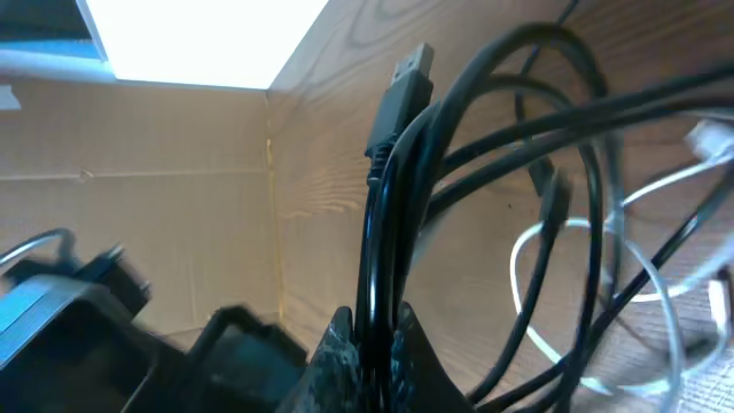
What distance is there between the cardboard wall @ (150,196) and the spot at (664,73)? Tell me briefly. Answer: roughly 949 mm
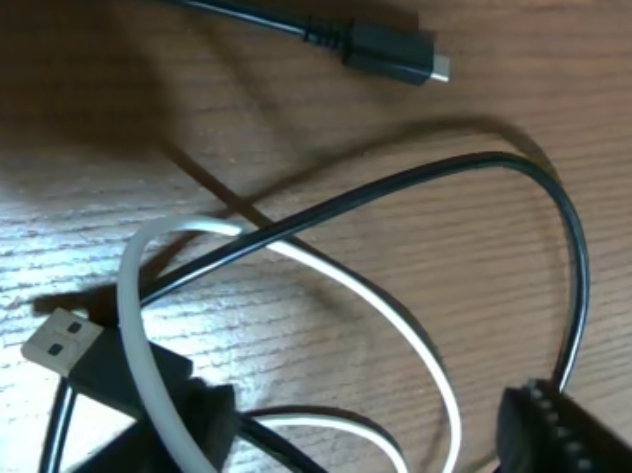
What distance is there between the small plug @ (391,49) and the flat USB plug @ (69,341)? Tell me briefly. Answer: roughly 98 mm
